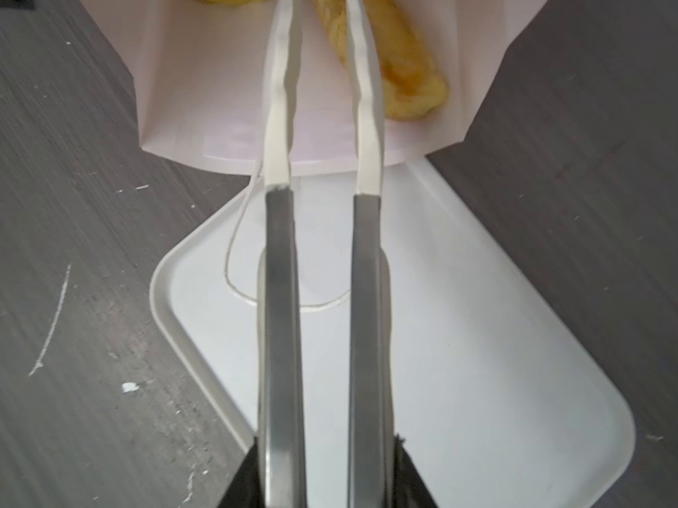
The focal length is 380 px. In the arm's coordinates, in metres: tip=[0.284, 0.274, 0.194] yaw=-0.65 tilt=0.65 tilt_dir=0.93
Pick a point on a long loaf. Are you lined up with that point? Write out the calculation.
Long loaf: at (395, 59)
Spot straight below the gripper: (326, 370)
Gap right in the image ≈ 0.041 m
Gap up in the image ≈ 0.177 m
Image right, in the arm's axes = (cos(yaw), sin(yaw)) = (cos(-0.65), sin(-0.65)) = (0.796, -0.605)
Image up, in the arm's axes = (-sin(yaw), cos(yaw)) = (0.605, 0.796)
Move = gap right * image right + gap up * image up = 0.041 * (0.796, -0.605) + 0.177 * (0.605, 0.796) = (0.140, 0.116) m
Goal = tip + move = (0.284, 0.274) + (0.140, 0.116) = (0.424, 0.390) m
Distance to move = sqrt(0.140^2 + 0.116^2) = 0.182 m
Lined up (within 0.02 m)? 0.182 >= 0.02, so no
